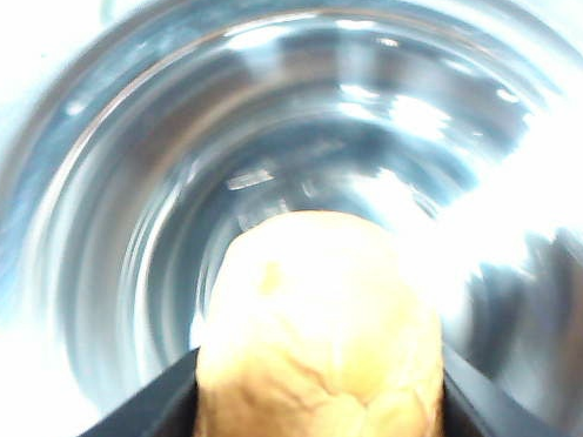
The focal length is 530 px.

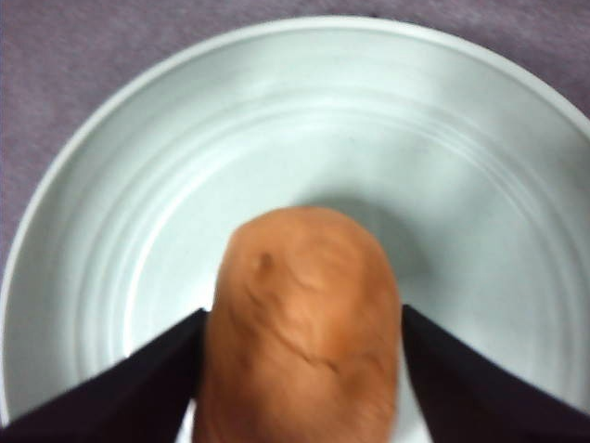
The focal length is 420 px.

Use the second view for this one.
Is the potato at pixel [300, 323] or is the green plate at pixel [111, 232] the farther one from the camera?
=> The green plate
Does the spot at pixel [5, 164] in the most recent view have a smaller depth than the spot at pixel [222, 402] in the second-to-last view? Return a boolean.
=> False
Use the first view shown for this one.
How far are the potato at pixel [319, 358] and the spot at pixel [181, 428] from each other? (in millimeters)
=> Approximately 27 mm
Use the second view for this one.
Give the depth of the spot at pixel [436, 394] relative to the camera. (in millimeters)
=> Approximately 92 mm
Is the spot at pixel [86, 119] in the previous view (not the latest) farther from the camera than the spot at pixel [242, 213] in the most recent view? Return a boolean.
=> True
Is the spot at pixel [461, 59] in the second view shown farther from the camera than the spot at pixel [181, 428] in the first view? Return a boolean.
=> True
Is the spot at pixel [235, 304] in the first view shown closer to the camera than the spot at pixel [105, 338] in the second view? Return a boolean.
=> True
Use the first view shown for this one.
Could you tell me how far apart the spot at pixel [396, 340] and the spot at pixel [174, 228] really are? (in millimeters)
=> Approximately 168 mm
